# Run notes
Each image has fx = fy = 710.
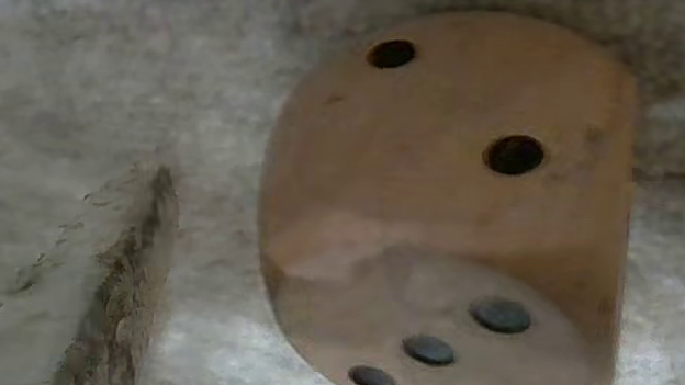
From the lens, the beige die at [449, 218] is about 0.079m away.
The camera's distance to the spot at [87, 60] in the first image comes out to 0.149m.
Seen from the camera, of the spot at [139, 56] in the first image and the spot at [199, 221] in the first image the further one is the spot at [199, 221] in the first image.
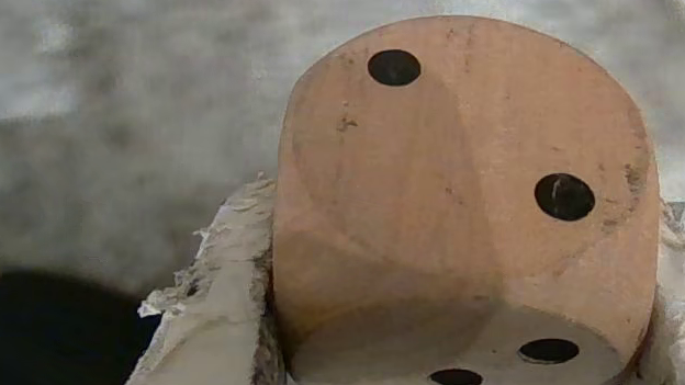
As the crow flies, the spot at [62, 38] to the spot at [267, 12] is 0.125m.
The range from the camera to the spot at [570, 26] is 0.426m.
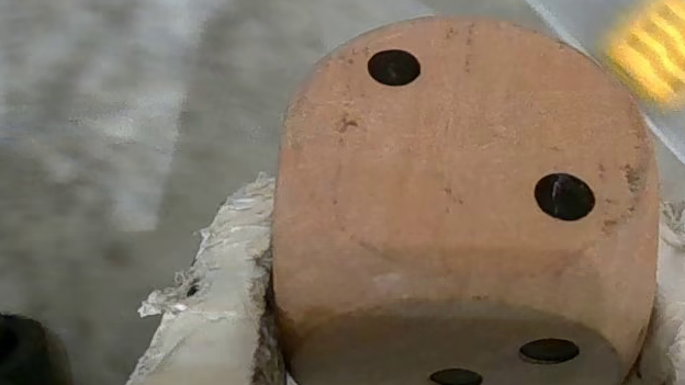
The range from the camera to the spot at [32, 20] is 0.490m.
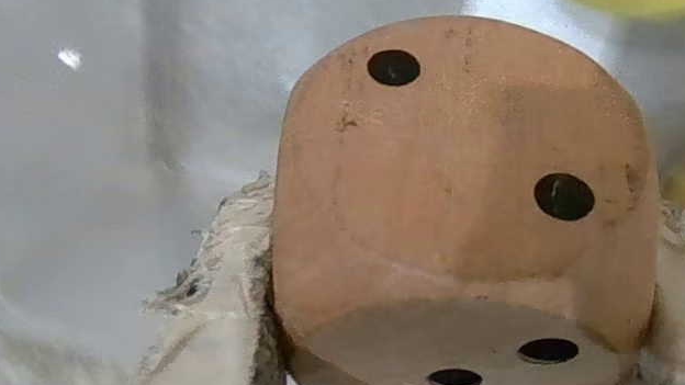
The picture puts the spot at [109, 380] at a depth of 0.313m.
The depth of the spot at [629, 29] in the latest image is 0.191m.
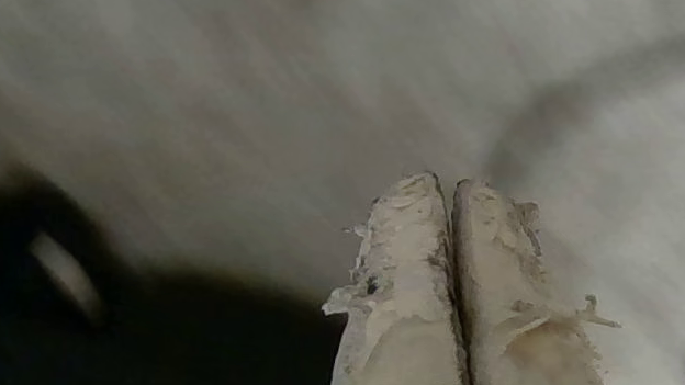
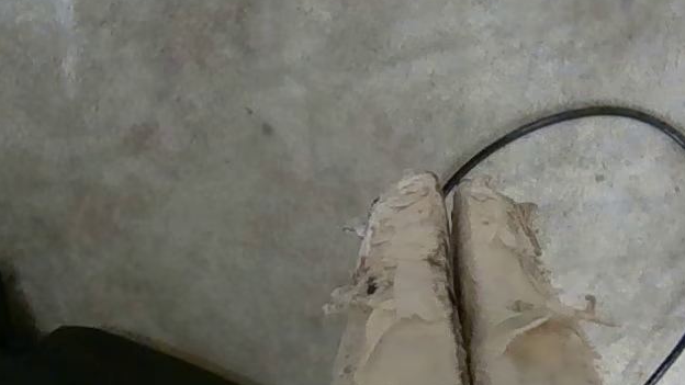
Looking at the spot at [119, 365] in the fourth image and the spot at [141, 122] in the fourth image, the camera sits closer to the spot at [141, 122] in the fourth image.
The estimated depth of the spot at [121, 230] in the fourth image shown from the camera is 0.277m.
